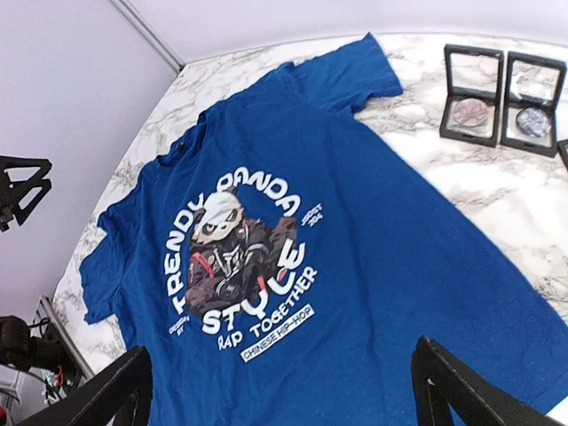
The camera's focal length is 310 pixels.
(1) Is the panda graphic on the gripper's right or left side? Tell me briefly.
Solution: That's left.
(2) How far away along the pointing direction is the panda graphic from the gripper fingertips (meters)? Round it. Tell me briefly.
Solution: 0.25 m in the pointing direction.
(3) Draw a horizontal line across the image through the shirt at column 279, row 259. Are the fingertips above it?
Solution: No.
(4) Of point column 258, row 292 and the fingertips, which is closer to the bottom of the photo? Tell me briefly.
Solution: The fingertips are closer to the bottom edge than point column 258, row 292.
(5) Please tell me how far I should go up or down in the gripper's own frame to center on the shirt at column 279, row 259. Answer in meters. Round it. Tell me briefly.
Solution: You'd move 0.11 m down.
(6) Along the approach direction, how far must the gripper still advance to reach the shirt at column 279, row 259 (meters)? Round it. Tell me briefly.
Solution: About 0.22 m.
